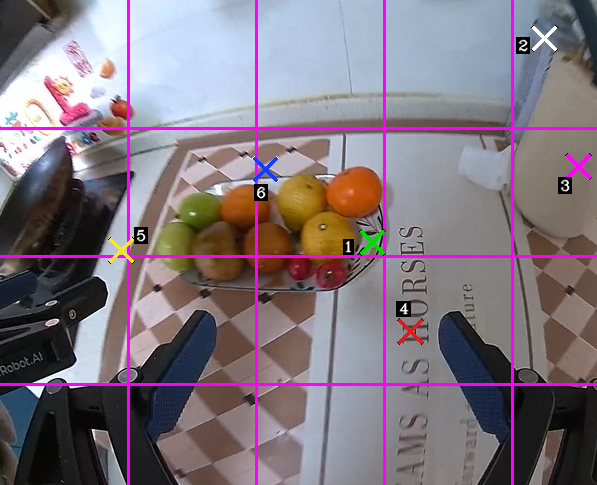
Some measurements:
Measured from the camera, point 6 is 444 mm away.
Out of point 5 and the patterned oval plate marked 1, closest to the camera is the patterned oval plate marked 1.
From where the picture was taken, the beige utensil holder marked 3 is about 196 mm away.
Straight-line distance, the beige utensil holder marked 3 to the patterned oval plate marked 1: 254 mm.
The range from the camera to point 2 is 198 mm.
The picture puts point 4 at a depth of 286 mm.
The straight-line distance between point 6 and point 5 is 282 mm.
